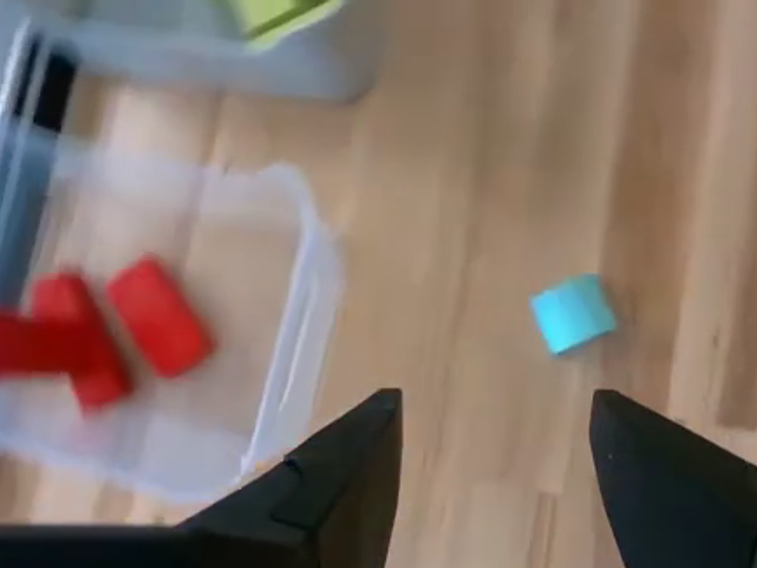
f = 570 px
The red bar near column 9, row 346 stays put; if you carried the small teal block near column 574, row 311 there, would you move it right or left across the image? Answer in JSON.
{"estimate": "left"}
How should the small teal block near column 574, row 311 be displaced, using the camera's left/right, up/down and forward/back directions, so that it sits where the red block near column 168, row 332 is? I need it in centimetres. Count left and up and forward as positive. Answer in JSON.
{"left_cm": 20.6, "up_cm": -1.1, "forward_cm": 1.4}
